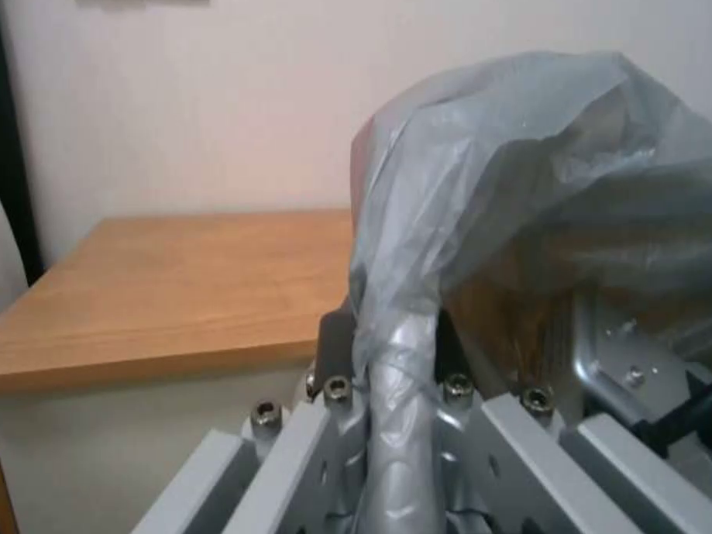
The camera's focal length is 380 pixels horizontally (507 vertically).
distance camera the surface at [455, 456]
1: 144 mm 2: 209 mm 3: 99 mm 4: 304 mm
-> 3
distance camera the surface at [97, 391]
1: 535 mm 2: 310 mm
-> 2
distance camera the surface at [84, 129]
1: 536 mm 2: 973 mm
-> 1
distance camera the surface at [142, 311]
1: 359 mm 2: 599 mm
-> 1
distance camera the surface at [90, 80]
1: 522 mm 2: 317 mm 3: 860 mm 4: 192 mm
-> 1
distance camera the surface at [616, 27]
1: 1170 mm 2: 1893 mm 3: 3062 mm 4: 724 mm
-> 4
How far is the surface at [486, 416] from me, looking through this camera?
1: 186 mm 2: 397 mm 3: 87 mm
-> 3
